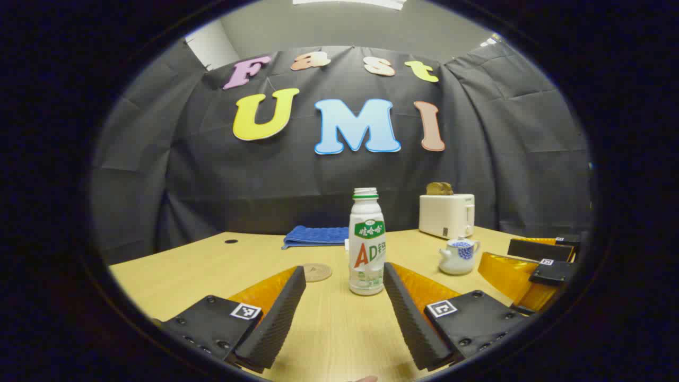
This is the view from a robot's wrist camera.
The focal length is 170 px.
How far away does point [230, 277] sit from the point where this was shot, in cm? 29.4
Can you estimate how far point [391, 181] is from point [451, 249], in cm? 46.4
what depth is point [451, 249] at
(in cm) 27.6
